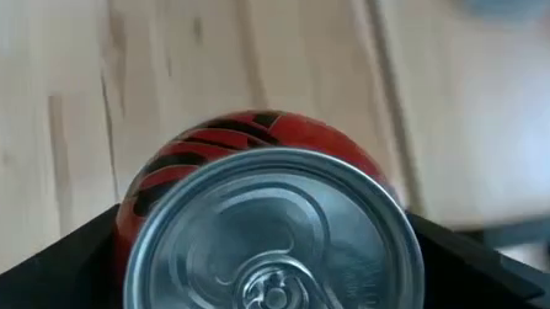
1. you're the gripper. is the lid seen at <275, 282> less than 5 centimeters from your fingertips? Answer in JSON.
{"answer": true}
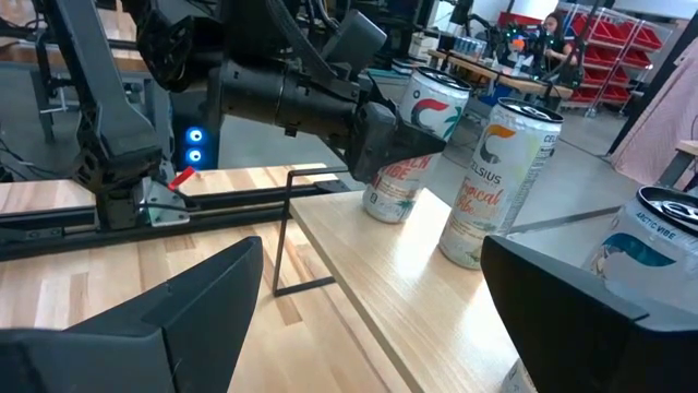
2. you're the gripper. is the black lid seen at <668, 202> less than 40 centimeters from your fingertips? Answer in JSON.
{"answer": true}
